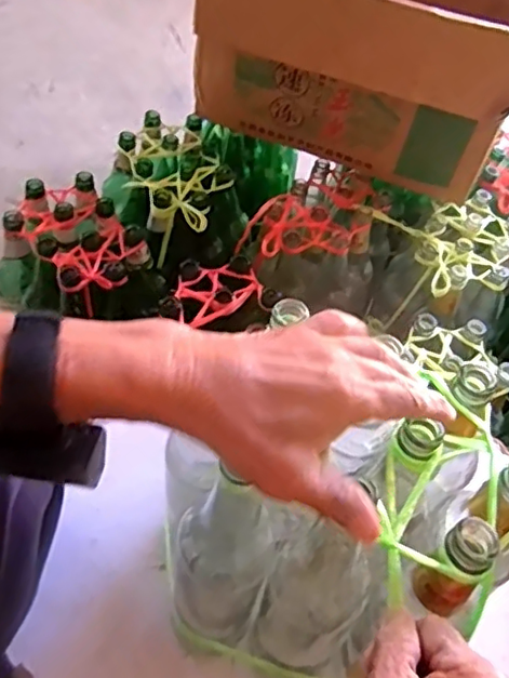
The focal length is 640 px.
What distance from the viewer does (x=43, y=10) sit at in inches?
62.89

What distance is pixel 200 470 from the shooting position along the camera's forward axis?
472mm

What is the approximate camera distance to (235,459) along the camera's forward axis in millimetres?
313

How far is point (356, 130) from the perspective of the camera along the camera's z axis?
0.866m

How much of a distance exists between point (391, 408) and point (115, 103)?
4.086 feet

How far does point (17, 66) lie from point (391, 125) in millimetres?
979

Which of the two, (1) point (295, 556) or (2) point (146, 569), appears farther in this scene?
(2) point (146, 569)

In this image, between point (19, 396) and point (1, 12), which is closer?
point (19, 396)

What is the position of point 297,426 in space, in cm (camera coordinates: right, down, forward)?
(2.1, 4.2, 31.5)

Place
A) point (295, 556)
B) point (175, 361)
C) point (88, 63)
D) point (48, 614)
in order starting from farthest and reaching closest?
point (88, 63) > point (48, 614) > point (295, 556) > point (175, 361)

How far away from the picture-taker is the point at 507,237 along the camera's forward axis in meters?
0.889

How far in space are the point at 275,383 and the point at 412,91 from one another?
1.936 ft

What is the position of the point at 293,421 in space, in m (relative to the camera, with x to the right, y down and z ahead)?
(0.019, 0.039, 0.314)

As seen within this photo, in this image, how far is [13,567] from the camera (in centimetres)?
48.1

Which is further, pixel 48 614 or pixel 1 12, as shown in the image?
pixel 1 12

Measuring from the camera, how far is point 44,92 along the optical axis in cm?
139.2

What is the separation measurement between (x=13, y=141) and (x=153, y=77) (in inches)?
14.12

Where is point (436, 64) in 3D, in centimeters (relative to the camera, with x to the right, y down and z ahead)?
(22.0, -33.2, 73.6)

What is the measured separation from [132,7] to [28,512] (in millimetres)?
1547

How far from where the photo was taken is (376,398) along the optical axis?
1.081ft

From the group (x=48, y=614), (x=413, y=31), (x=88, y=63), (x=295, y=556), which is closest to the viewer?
(x=295, y=556)

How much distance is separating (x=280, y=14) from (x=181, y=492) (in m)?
0.588

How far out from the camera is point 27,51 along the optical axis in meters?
1.455
